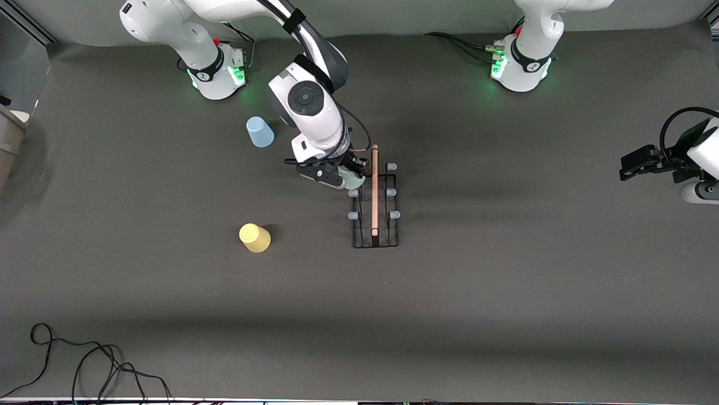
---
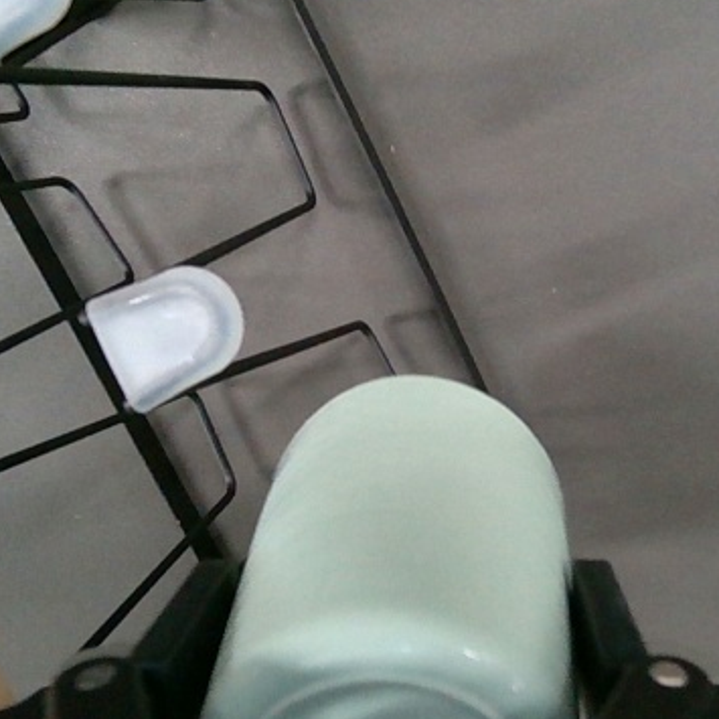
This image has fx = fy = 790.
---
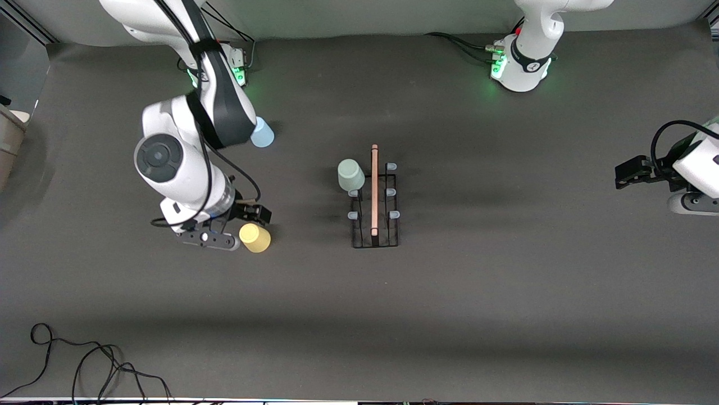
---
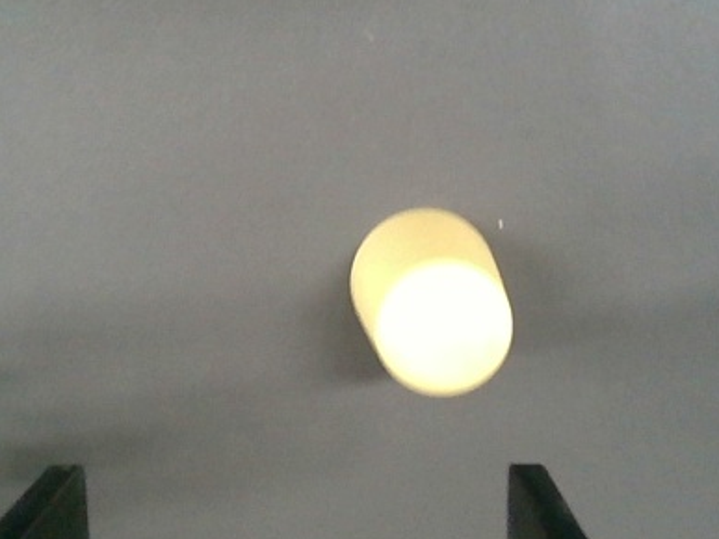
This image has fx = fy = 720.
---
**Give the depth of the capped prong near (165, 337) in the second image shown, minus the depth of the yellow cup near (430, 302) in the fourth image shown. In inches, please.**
-6.3 in.

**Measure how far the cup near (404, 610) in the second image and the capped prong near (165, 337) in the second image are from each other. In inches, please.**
2.3 in.

